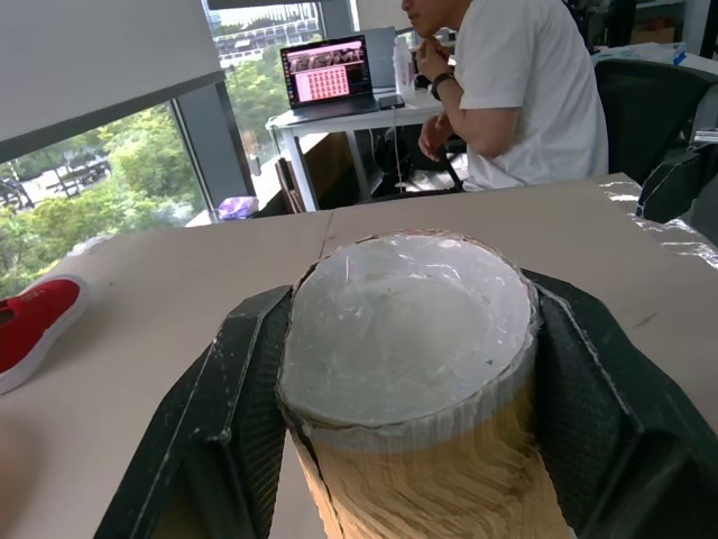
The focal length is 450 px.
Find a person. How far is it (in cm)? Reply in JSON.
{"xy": [505, 91], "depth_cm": 84.7}
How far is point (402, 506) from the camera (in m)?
0.08
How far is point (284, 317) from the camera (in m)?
0.09
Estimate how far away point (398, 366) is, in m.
0.08
